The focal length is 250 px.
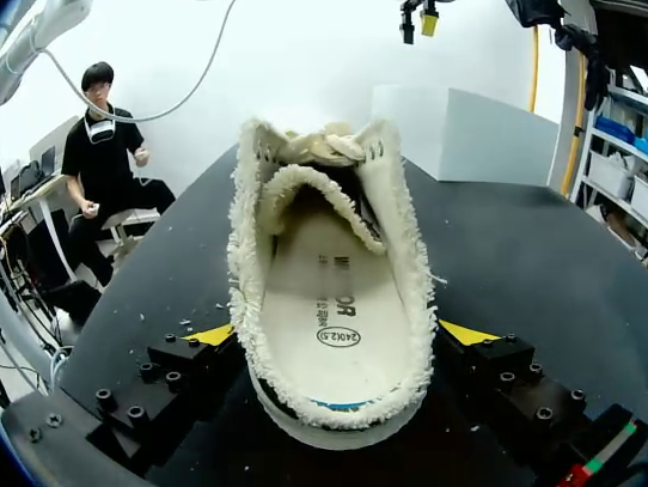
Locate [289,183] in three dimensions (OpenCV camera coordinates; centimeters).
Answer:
(-1.7, -2.9, 12.0)

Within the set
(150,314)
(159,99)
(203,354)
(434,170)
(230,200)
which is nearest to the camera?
(203,354)

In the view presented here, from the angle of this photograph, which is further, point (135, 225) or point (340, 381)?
point (135, 225)

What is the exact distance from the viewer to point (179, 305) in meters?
0.15

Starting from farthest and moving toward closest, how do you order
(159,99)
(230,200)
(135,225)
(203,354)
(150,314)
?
(135,225)
(159,99)
(230,200)
(150,314)
(203,354)

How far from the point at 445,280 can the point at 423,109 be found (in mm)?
305

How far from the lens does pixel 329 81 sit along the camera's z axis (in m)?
1.18

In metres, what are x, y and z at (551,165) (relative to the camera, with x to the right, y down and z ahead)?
(0.449, -0.154, 0.330)

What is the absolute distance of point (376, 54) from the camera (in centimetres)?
108.2

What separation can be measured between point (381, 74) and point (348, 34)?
1.012ft

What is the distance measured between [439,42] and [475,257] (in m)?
1.52

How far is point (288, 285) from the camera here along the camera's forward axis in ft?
0.38

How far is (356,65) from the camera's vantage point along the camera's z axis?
3.682 feet

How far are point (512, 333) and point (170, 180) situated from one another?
179.8 centimetres

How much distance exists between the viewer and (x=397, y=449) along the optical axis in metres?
0.08

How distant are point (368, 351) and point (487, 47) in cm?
182.0

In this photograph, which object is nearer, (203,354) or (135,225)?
(203,354)

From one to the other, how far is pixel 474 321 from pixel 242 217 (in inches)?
5.59

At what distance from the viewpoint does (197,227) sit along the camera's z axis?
0.765ft

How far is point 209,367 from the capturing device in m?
0.07

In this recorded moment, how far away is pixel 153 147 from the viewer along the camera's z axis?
1275 mm

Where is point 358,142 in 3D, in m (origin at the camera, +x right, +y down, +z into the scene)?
(0.022, -0.067, 0.159)

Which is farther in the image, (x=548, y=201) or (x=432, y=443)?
(x=548, y=201)
